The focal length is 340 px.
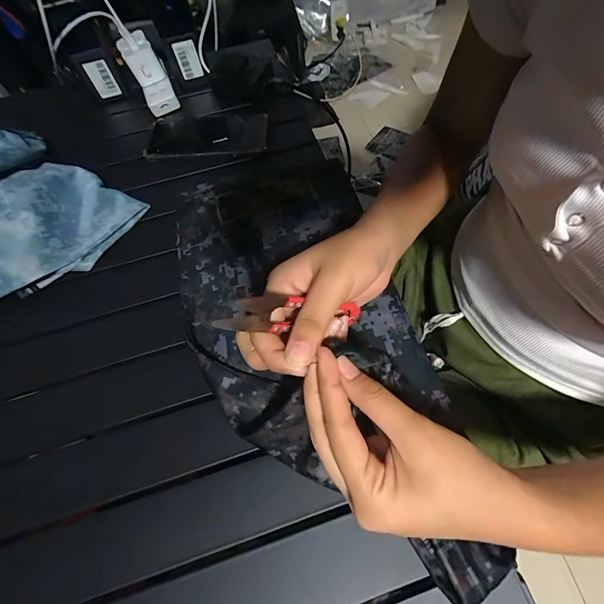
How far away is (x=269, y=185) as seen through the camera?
0.407 m

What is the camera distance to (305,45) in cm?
126.6

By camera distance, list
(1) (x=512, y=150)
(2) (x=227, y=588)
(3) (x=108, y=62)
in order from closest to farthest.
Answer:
1. (1) (x=512, y=150)
2. (2) (x=227, y=588)
3. (3) (x=108, y=62)

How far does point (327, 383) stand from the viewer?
0.601 ft

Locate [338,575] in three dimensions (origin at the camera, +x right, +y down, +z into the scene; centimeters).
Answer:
(2.7, 19.8, 25.8)

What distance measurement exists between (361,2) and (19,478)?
5.482 ft

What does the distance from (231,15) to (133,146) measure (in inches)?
29.76

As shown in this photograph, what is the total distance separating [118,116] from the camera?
0.507 m

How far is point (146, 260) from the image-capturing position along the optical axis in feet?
1.284

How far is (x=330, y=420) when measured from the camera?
0.589ft

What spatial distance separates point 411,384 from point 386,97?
1.197 meters

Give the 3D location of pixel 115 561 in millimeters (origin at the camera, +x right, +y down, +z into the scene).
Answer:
(-139, 194, 274)

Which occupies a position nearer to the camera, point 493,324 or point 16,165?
point 493,324

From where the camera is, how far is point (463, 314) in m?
0.356

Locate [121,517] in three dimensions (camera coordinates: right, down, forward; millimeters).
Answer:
(-142, 170, 286)

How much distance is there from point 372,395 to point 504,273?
0.656 feet

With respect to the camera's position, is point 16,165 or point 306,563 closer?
point 306,563

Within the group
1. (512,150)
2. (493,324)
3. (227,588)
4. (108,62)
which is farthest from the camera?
(108,62)

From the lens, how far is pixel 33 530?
287mm

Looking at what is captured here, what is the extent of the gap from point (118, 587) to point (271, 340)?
0.748ft

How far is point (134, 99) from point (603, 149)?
2.024ft

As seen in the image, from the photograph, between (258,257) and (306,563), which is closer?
(306,563)

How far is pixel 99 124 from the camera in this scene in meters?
0.488
